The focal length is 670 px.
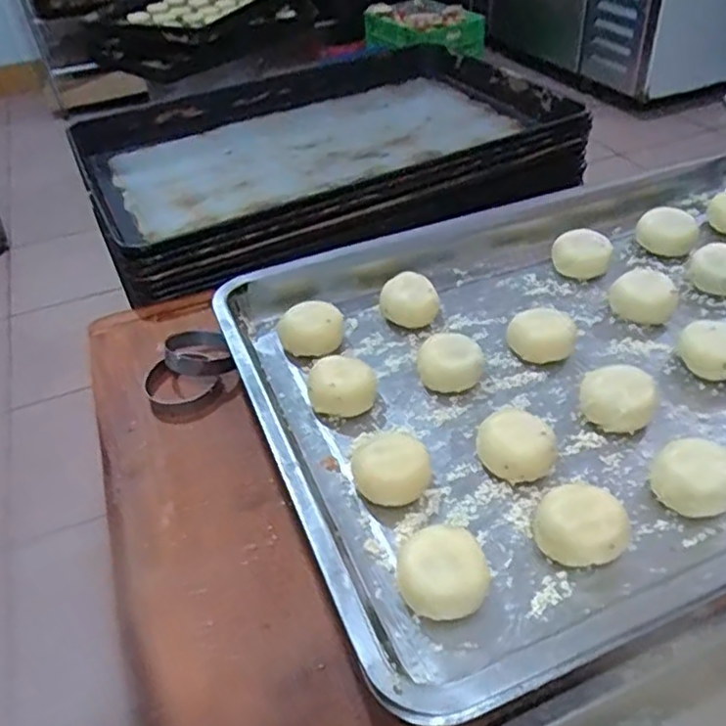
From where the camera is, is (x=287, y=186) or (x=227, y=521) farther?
(x=287, y=186)

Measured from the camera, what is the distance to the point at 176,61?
6.827ft

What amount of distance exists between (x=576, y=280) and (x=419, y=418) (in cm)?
24.6

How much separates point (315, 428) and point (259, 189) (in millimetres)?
505

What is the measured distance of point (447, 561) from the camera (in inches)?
14.78

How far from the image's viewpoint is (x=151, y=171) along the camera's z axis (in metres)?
0.907

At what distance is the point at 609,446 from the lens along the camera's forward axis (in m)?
0.476

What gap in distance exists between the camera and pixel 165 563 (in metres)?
0.465

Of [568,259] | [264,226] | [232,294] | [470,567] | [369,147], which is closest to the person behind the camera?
[470,567]

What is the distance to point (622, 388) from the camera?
47.4 centimetres

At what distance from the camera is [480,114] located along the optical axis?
980mm

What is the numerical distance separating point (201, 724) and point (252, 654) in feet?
0.154

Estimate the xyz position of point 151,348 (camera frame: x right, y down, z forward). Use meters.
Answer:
(-0.197, -0.013, 0.626)

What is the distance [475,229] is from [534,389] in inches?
8.59

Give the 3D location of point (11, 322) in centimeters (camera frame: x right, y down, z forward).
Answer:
(-98.5, -11.4, 188.2)

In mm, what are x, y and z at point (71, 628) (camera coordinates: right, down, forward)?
(-539, 492, 1244)

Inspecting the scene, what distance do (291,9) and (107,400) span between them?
1.905 meters

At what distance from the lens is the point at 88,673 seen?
48.89 inches

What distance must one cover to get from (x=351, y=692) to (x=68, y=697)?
3.525 feet

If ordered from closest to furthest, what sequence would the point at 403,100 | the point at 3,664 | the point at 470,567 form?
1. the point at 470,567
2. the point at 403,100
3. the point at 3,664

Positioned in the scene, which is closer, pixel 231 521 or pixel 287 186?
pixel 231 521

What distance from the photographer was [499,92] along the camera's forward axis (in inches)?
38.18

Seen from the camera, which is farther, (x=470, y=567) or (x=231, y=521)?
(x=231, y=521)
